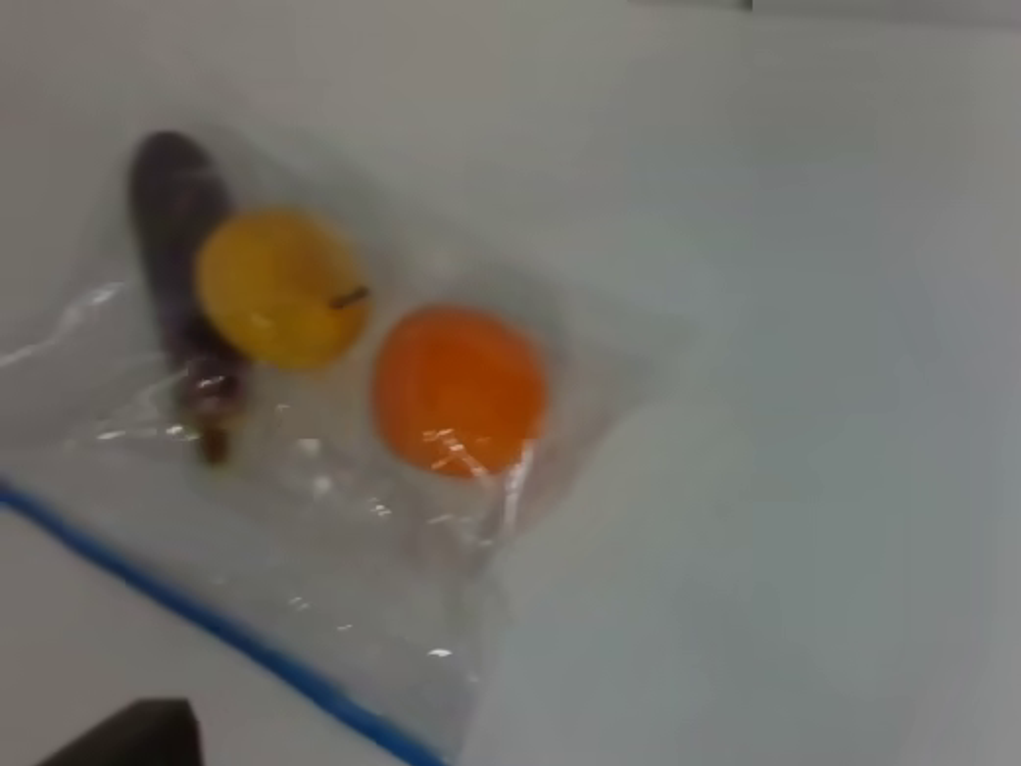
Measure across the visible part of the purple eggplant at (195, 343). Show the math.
Actual size ~ 17.4 cm
Edges: (172, 133), (209, 464)
Size in pixels = sqrt((209 - 172)**2 + (464 - 133)**2) = 333 px
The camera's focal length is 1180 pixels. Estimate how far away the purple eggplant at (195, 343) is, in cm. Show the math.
Depth = focal length * actual size / size in pixels = 1180 * 17.4 / 333 = 61.7 cm
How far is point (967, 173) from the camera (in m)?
0.572
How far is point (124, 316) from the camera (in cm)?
60.0
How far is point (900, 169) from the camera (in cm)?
57.6
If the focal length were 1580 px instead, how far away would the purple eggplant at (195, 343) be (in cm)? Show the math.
Depth = focal length * actual size / size in pixels = 1580 * 17.4 / 333 = 82.6 cm
